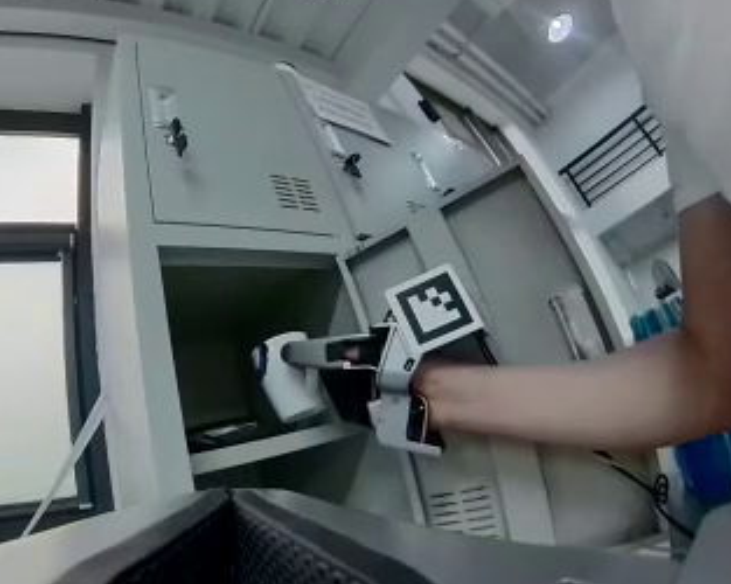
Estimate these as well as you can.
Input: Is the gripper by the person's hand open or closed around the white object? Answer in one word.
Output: Closed
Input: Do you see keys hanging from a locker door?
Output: Yes, keys are hanging from a locker door.
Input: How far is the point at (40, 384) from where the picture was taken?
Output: 24.7 inches
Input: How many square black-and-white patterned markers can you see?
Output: There is one square black-and-white patterned marker.
